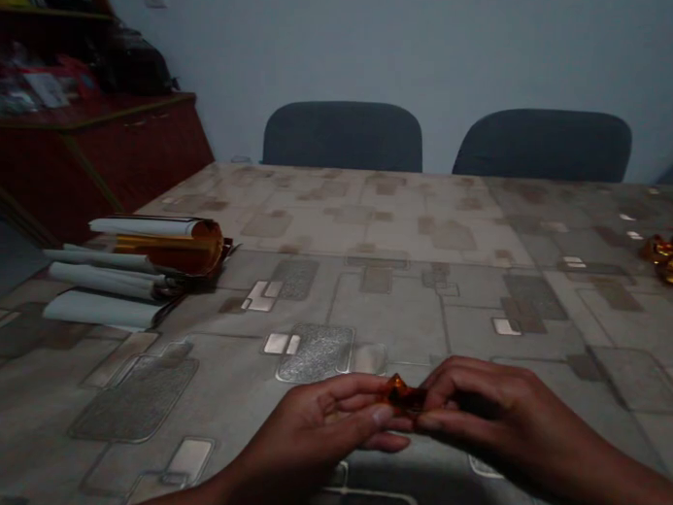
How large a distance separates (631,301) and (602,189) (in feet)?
1.494

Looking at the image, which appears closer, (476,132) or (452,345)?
(452,345)

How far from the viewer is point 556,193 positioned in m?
0.609

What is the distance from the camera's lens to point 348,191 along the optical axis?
620 millimetres

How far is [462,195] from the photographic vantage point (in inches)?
23.67

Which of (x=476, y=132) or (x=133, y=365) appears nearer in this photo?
(x=133, y=365)

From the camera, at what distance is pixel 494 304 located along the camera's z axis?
0.352 meters

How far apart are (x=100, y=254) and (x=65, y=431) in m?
0.195

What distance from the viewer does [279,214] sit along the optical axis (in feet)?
1.781

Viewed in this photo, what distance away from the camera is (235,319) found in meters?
0.350

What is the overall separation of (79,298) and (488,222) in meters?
0.585

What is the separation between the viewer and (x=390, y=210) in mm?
549

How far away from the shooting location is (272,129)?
0.753m

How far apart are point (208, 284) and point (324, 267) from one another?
14.3cm

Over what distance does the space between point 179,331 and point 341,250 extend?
0.763 ft

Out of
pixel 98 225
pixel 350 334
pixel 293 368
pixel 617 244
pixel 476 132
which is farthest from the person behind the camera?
pixel 476 132

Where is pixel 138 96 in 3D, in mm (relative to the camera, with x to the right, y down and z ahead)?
(-941, -997, 1534)

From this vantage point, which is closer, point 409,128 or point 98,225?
point 98,225

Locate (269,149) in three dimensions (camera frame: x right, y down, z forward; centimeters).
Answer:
(-16.5, -34.3, 77.4)

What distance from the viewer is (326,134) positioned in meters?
0.720

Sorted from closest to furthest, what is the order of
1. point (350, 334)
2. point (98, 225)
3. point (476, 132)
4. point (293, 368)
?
point (293, 368) < point (350, 334) < point (98, 225) < point (476, 132)

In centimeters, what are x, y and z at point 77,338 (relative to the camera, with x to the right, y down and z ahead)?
(-25.6, 11.3, 33.5)

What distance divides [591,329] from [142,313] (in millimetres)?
490
